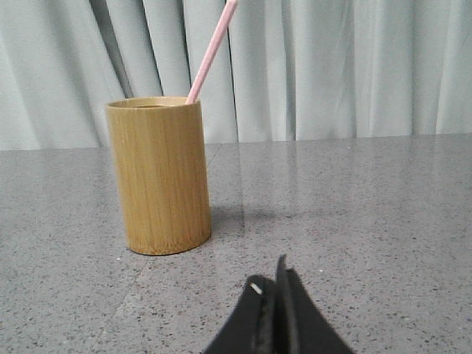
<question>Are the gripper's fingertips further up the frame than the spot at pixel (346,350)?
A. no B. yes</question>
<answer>B.</answer>
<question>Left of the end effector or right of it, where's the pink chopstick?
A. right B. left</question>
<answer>B.</answer>
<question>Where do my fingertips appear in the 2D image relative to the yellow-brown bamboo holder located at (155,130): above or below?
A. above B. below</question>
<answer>B.</answer>
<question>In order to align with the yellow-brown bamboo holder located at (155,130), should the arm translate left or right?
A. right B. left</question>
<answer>B.</answer>
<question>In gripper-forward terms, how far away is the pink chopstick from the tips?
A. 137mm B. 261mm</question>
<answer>B.</answer>
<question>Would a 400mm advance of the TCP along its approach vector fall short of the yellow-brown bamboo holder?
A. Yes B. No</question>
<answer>B.</answer>
